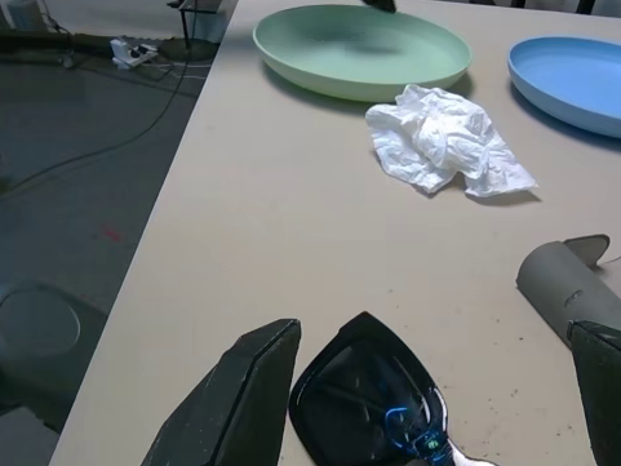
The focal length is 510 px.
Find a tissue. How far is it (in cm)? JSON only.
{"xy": [433, 136], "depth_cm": 31.8}
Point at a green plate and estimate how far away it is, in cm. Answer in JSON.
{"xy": [347, 52], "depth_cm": 46.8}
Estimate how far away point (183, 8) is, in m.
2.21
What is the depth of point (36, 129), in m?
1.78
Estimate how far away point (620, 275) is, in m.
0.28
